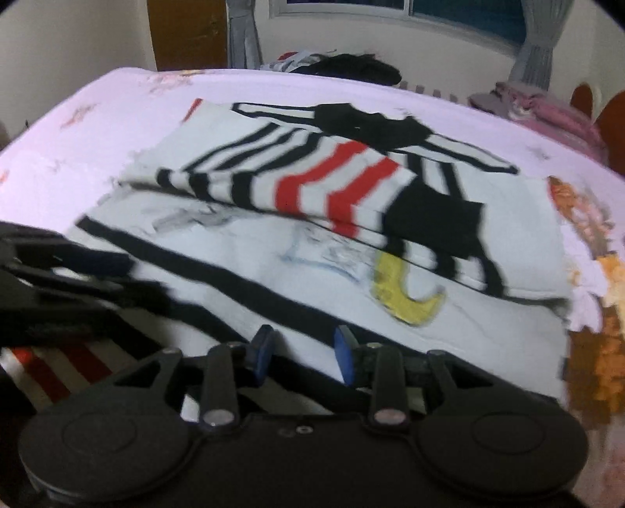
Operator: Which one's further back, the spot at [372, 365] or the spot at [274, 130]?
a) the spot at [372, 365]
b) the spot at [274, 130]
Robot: b) the spot at [274, 130]
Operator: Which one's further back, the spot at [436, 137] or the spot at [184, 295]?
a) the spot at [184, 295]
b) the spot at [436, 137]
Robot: b) the spot at [436, 137]
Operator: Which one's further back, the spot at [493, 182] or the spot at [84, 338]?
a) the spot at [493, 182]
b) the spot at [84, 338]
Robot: a) the spot at [493, 182]
